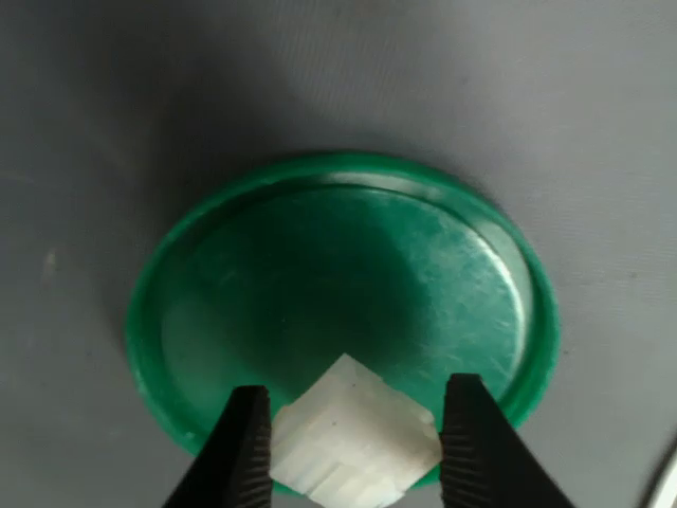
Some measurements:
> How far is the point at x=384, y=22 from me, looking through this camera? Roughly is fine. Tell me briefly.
The point at x=384, y=22 sits about 10cm away.
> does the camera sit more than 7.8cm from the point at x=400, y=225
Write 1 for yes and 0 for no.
1
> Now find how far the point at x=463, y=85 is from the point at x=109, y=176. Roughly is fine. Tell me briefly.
~7cm
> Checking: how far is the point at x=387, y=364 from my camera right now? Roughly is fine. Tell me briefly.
Its depth is about 13cm.
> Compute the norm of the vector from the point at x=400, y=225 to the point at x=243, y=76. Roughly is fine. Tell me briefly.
About 4cm, straight-line.
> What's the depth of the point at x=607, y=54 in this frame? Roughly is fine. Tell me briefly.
Approximately 11cm.
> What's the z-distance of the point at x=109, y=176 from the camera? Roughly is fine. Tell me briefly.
It's 12cm away.
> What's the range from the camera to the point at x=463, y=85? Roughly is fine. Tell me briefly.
11cm or so.
